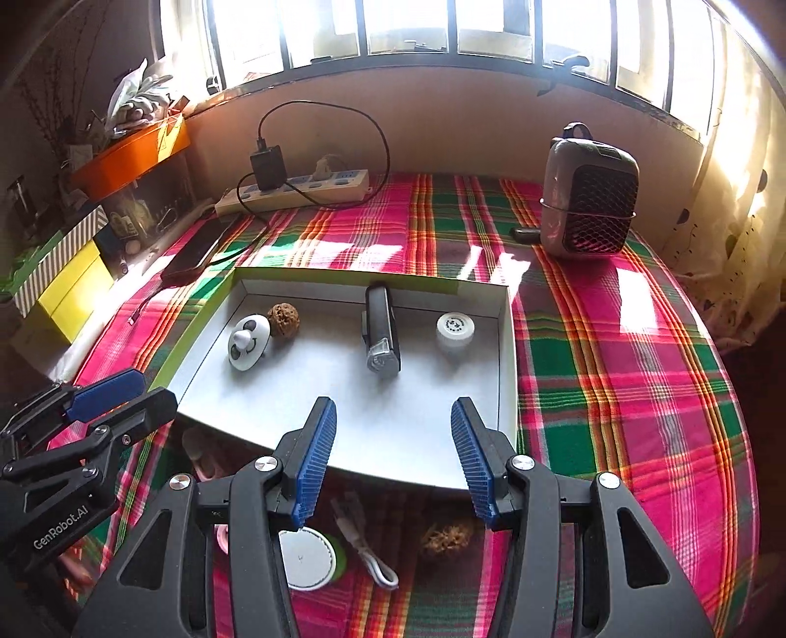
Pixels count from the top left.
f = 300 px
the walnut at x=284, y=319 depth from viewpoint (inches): 9
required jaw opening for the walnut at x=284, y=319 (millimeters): 23
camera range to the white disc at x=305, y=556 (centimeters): 11
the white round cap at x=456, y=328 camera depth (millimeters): 205
